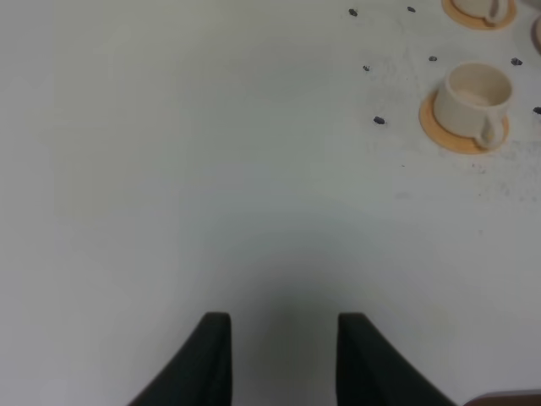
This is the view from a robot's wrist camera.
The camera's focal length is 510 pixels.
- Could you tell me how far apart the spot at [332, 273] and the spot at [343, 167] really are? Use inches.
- Around 3.0in
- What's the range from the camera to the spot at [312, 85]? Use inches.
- Around 14.3in
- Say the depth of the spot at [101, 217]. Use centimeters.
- Around 29.2cm
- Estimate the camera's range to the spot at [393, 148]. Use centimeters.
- Around 33.0cm
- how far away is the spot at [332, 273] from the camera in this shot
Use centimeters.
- Around 27.6cm
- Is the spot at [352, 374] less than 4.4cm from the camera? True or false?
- False
